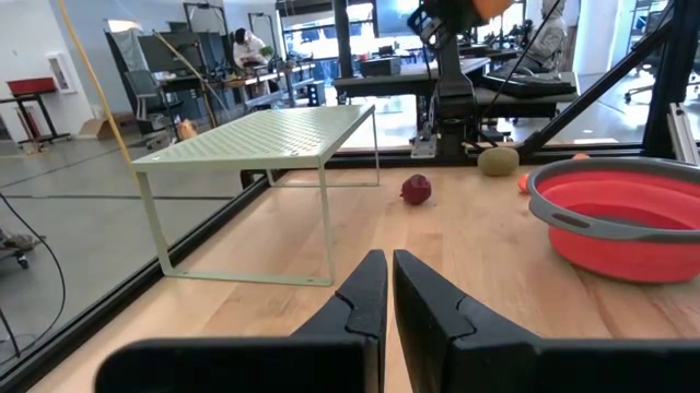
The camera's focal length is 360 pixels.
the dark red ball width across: 4.6 cm
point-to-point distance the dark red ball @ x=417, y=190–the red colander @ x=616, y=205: 25.9 cm
